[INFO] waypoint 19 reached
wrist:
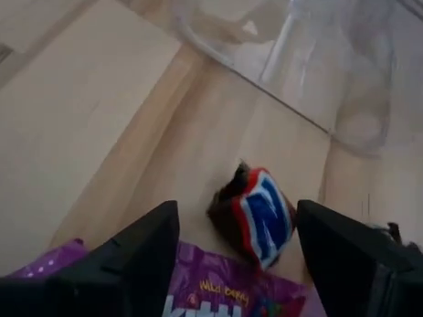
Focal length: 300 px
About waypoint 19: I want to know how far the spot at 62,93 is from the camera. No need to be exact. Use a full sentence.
Looking through the camera, the spot at 62,93 is about 11cm away.

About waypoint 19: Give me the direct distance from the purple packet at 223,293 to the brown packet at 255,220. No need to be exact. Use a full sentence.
Measured in 3D, the distance from the purple packet at 223,293 to the brown packet at 255,220 is 3cm.

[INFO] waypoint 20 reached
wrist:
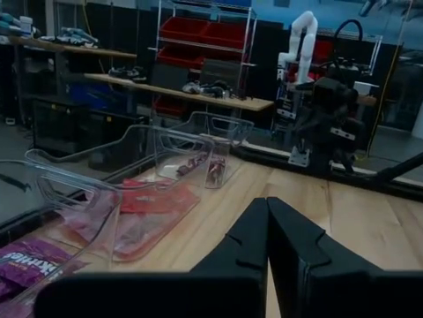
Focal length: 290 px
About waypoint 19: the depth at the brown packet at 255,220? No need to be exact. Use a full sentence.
In camera coordinates, the brown packet at 255,220 has a depth of 10cm.

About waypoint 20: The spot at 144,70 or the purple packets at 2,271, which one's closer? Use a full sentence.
Between the purple packets at 2,271 and the spot at 144,70, the one more in the foreground is the purple packets at 2,271.

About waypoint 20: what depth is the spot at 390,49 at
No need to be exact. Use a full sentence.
The picture puts the spot at 390,49 at a depth of 377cm.

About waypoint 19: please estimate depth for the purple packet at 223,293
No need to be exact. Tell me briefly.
The purple packet at 223,293 sits 10cm from the camera.

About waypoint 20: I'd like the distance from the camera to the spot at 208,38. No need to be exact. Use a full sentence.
The spot at 208,38 has a depth from the camera of 370cm.

